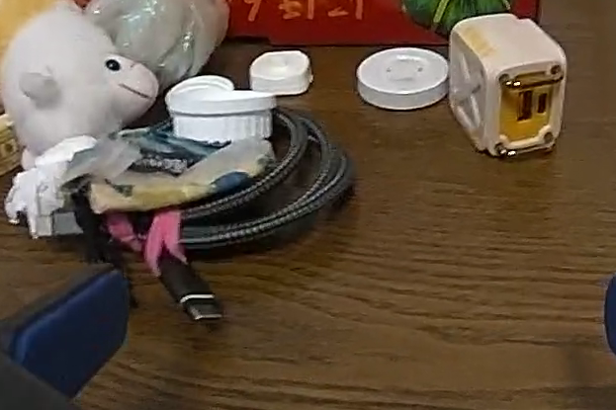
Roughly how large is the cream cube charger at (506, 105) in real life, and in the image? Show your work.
Physical span ≈ 5.9 cm
Edge pixels: (506, 13), (506, 157)
Span in pixels = 157 − 13 = 144 px
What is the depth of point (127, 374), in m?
0.201
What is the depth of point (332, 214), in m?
0.261
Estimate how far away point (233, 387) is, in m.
0.197
